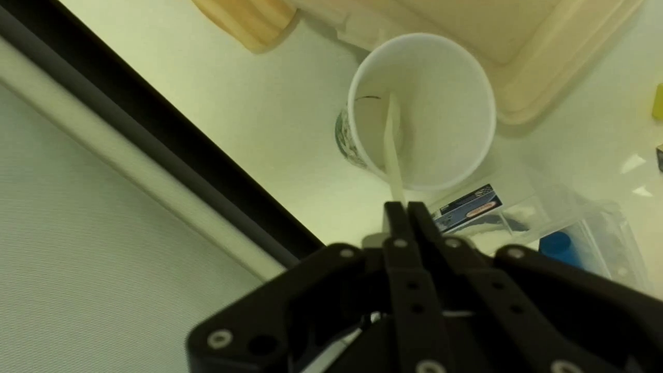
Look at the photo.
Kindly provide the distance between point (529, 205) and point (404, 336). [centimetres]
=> 36.6
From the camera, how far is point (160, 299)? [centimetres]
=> 30.4
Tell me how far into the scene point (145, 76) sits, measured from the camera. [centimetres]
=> 30.4
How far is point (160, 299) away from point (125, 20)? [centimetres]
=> 21.5
